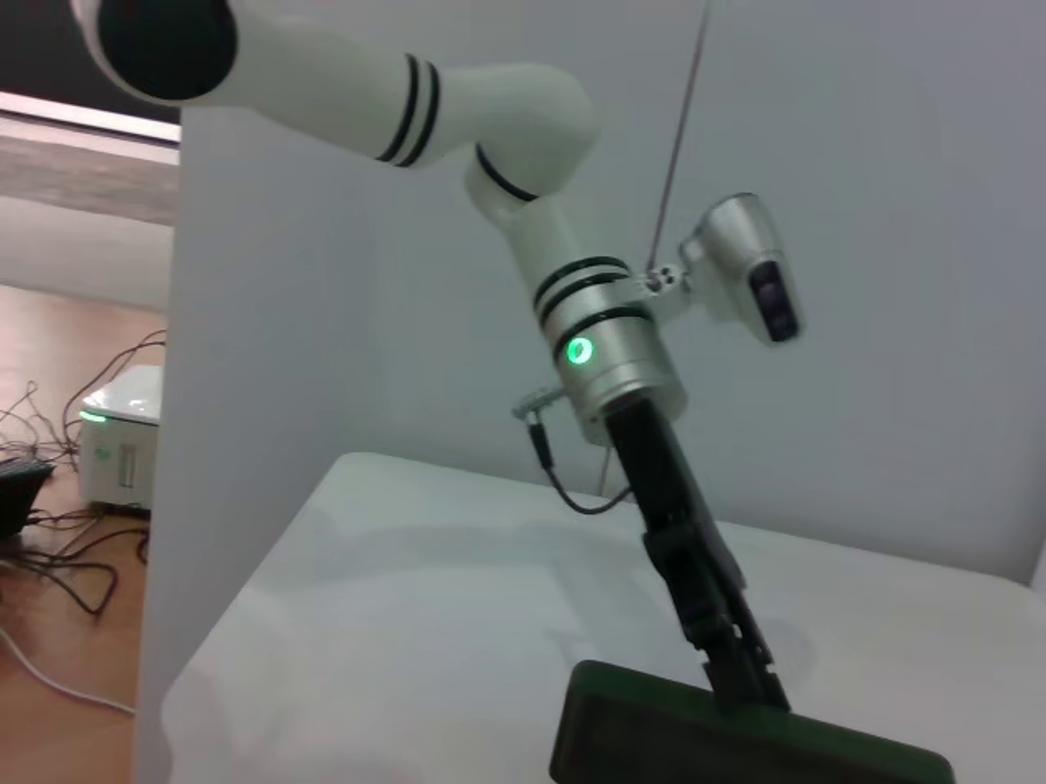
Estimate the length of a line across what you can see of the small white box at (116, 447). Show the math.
Actual span: about 32.3 cm
Edges: (113, 503), (122, 372)
Apparent span = sqrt((122 - 113)^2 + (503 - 372)^2) = 131 px
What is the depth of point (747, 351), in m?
0.819
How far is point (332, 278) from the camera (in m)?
0.810
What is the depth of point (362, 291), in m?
0.812
